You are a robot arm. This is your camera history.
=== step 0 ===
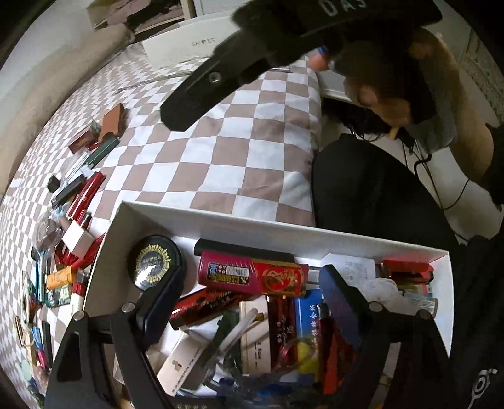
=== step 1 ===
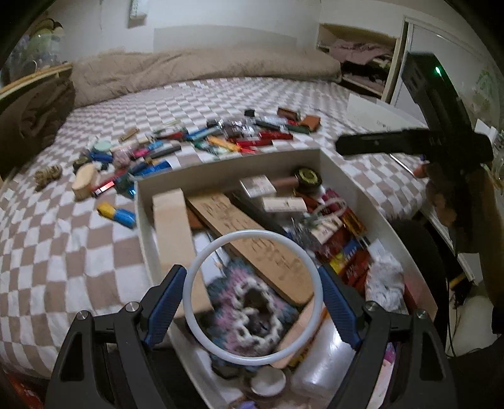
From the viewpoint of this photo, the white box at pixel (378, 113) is 20.2 inches away.
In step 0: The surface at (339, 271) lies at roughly 5.3 inches from the camera.
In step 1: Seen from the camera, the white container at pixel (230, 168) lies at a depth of 9.2 inches.
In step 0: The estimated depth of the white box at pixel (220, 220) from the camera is 5.0 inches.
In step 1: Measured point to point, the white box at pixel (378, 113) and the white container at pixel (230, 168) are 25.5 inches apart.
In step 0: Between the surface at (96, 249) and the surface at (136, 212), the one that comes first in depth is the surface at (136, 212).
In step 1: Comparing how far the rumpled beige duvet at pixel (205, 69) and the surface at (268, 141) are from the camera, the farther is the rumpled beige duvet at pixel (205, 69).
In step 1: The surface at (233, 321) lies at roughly 5.2 inches from the camera.
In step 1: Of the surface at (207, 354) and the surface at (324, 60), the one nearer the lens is the surface at (207, 354).
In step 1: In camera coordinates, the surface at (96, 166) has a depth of 11.4 inches.
